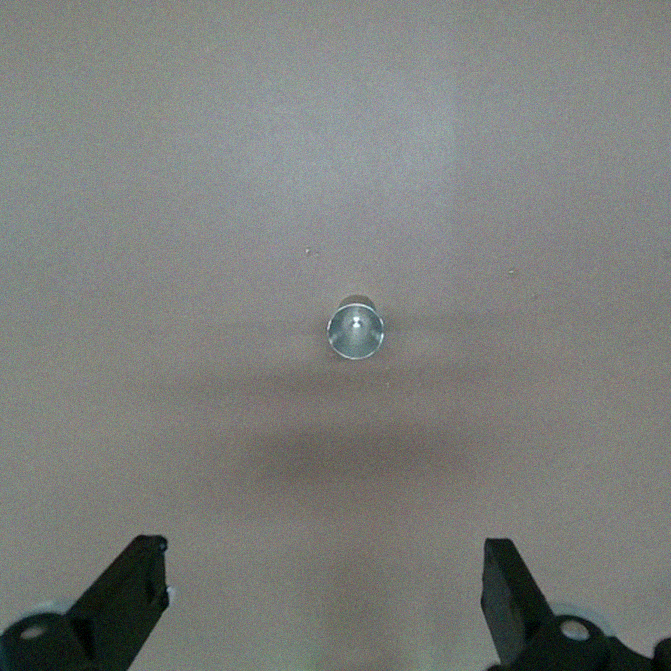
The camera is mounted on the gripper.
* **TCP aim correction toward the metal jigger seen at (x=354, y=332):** right 0.2 cm; up 3.8 cm
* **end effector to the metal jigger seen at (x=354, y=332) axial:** 37.8 cm
